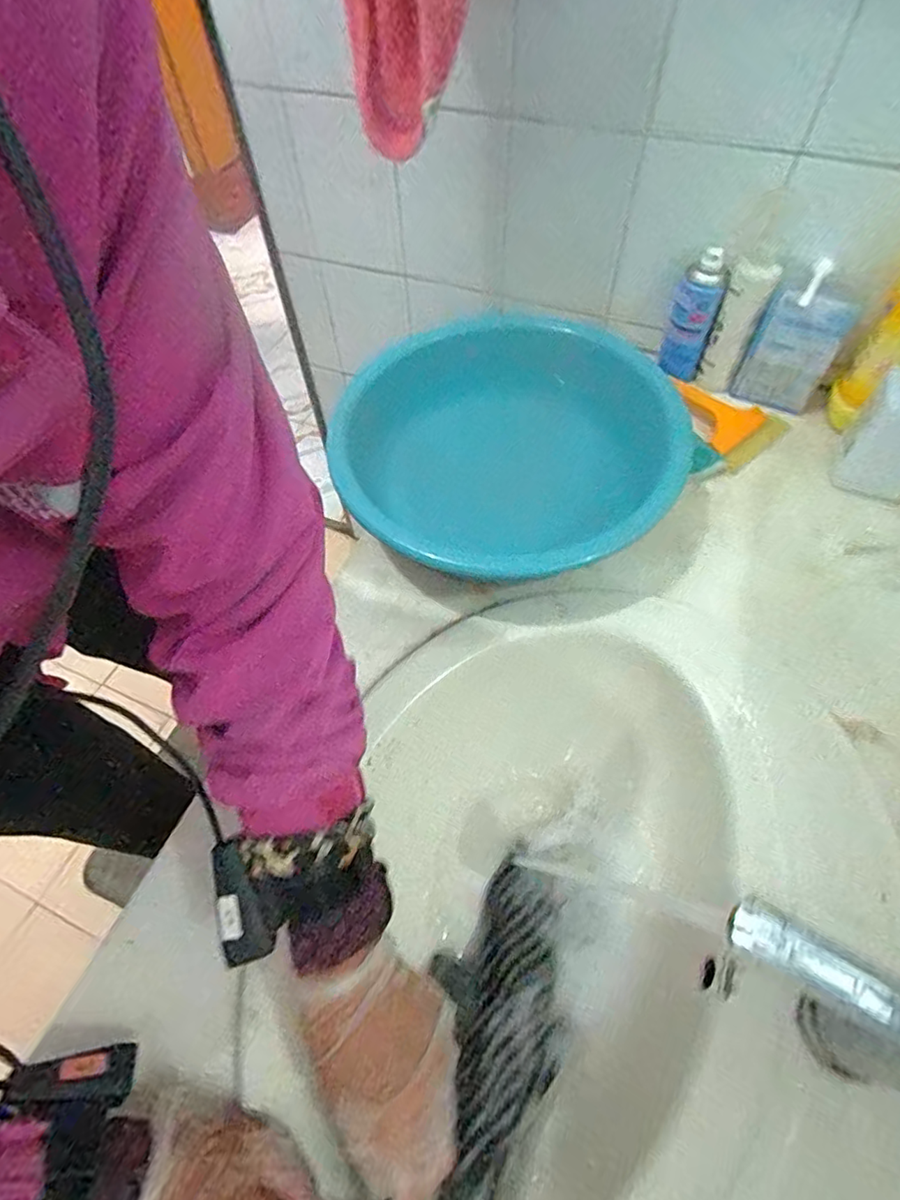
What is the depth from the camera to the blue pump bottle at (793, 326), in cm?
64.5
